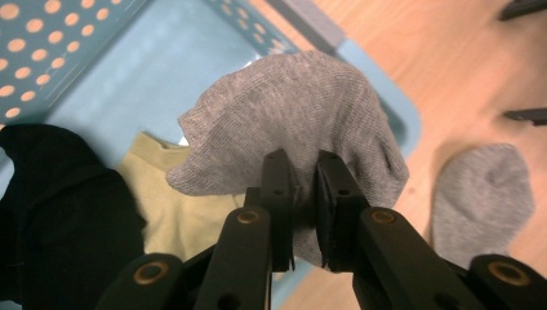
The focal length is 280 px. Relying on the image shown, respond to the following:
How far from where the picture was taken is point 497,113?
0.794 feet

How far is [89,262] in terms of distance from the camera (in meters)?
0.196

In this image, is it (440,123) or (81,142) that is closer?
(81,142)

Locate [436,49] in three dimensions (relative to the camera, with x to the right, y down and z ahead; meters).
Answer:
(0.137, -0.089, 0.234)

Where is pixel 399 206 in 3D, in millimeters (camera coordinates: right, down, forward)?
(107, 43, 238)

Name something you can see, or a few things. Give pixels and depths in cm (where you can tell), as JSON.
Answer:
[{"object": "pale yellow sock", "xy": [174, 207], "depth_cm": 21.1}, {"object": "grey sock", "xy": [297, 116]}, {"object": "blue perforated basket", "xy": [44, 39], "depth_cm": 17.0}]

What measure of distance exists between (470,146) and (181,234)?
0.252 metres

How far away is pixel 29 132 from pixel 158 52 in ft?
0.343

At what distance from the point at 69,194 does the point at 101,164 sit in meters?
0.031

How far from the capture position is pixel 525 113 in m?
0.219

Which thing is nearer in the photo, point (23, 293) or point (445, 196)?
point (23, 293)

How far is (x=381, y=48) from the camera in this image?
9.03 inches

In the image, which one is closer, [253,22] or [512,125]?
[253,22]

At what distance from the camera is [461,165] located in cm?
22.9

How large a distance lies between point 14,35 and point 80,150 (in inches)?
2.99

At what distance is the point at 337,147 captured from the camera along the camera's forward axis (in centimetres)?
11.6

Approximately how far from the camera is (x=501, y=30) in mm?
238

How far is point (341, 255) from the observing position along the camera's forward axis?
3.26 inches
